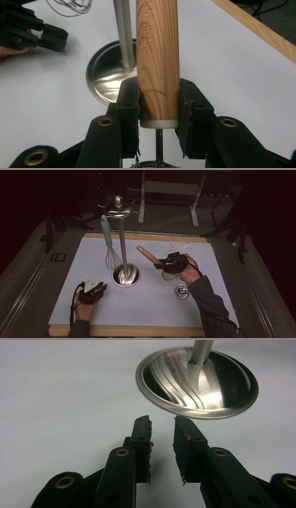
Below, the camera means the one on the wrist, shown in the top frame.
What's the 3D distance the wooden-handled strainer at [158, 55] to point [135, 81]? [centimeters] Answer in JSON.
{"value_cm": 2.0}
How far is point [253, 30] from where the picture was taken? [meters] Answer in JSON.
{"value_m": 0.395}
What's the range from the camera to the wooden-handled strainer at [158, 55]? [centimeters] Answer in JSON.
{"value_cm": 9.4}
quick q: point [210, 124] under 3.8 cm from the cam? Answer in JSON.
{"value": false}
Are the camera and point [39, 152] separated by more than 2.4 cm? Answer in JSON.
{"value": true}
